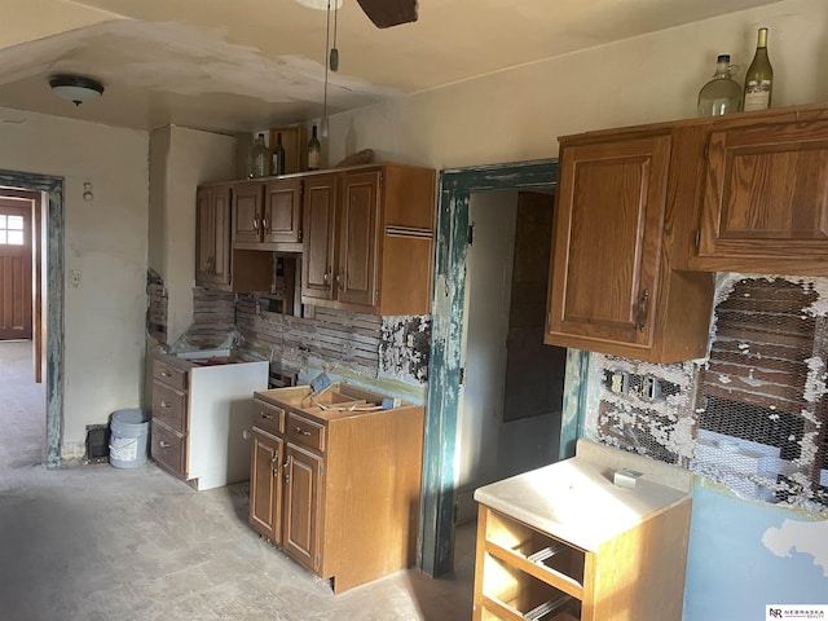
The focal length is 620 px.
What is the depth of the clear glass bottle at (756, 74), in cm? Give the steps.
Opposite edges: (764, 27), (755, 110)
Real span ~ 24.1 cm
Span in pixels = sqrt((764 - 755)**2 + (110 - 27)**2) = 83 px
Depth = focal length * real span / span in pixels = 620 * 24.1 / 83 = 180.0 cm
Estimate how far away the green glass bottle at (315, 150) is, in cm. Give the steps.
Opposite edges: (314, 124), (314, 170)
Real span ~ 25.7 cm
Span in pixels = 170 - 124 = 46 px
Depth = focal length * real span / span in pixels = 620 * 25.7 / 46 = 346.4 cm
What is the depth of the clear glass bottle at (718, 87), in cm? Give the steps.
Opposite edges: (720, 54), (720, 115)
Real span ~ 18.7 cm
Span in pixels = 115 - 54 = 61 px
Depth = focal length * real span / span in pixels = 620 * 18.7 / 61 = 190.1 cm
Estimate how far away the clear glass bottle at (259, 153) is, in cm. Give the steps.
Opposite edges: (259, 133), (259, 178)
Real span ~ 27.9 cm
Span in pixels = 178 - 133 = 45 px
Depth = focal length * real span / span in pixels = 620 * 27.9 / 45 = 384.4 cm
